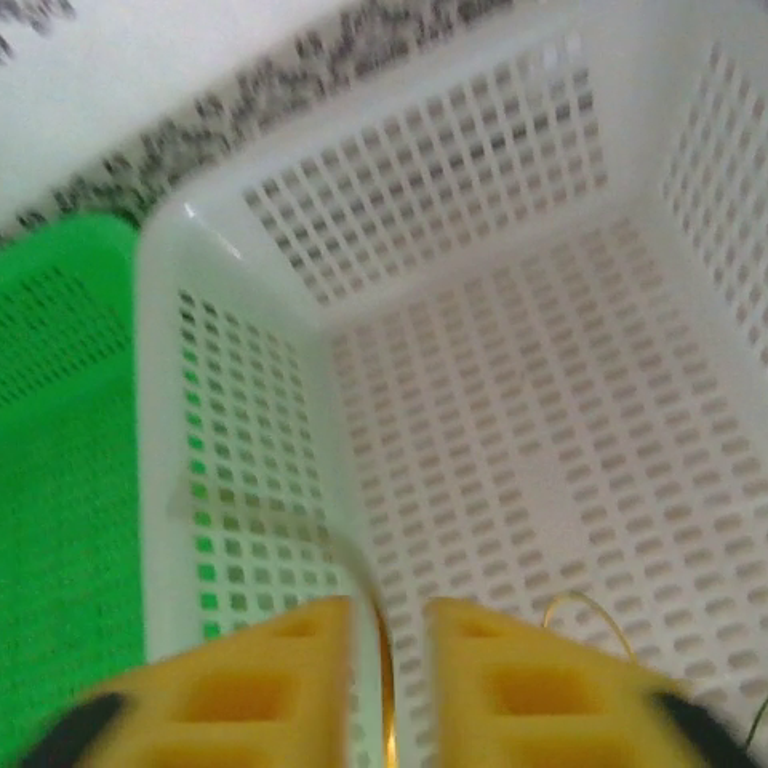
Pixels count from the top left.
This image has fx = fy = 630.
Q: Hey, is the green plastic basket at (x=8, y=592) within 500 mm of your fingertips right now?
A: Yes.
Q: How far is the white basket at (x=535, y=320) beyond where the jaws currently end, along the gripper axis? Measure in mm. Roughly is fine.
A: About 226 mm.
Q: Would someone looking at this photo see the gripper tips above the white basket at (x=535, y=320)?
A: No.
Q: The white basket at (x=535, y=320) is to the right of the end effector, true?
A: Yes.
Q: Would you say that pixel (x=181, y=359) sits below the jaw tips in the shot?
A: No.
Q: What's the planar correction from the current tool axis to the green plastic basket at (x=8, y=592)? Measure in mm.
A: Left 224 mm and down 196 mm.
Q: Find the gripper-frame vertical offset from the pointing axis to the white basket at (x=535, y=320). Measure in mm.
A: Down 32 mm.
